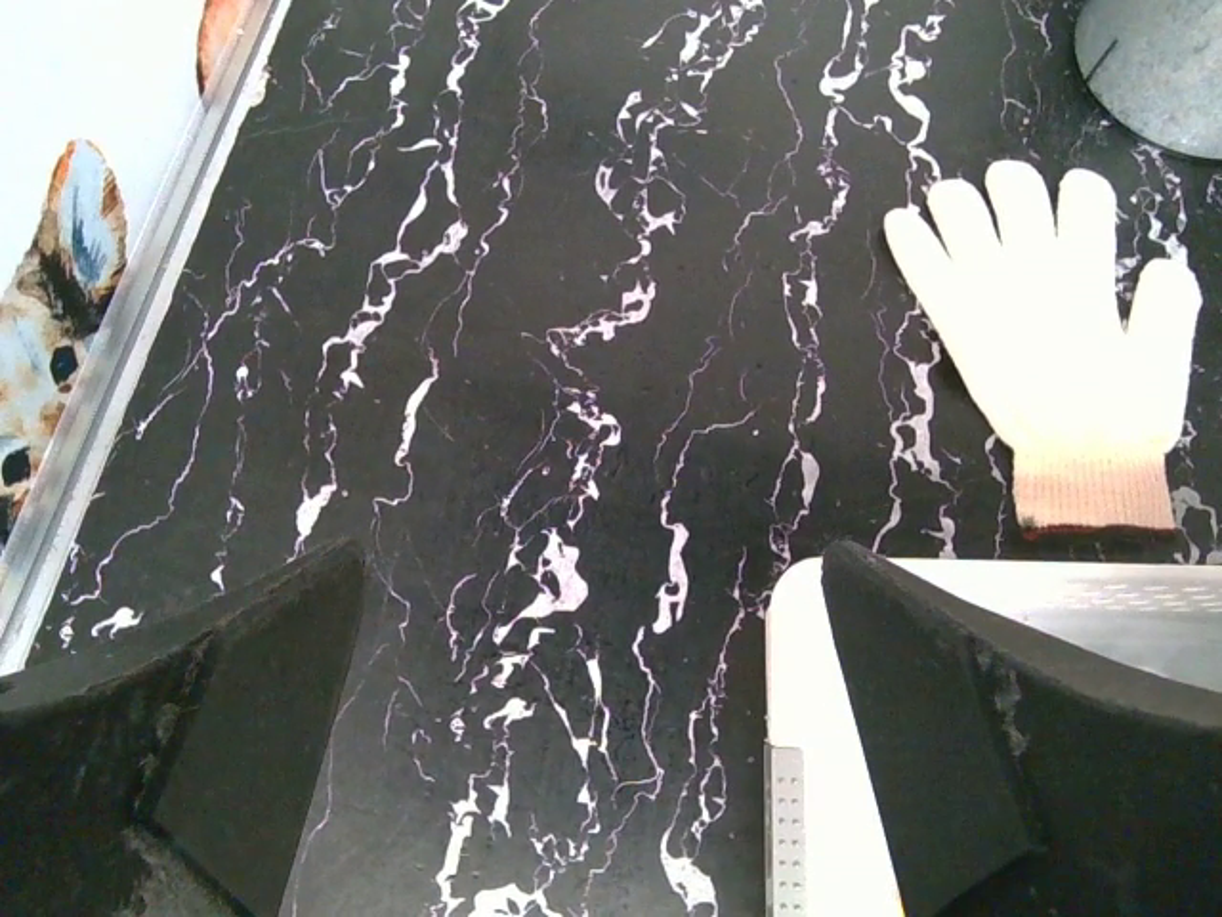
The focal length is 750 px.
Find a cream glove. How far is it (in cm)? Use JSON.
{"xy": [1051, 325], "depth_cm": 37.8}
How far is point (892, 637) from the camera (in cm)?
11.6
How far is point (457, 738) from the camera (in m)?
0.333
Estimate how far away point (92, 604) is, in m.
0.352
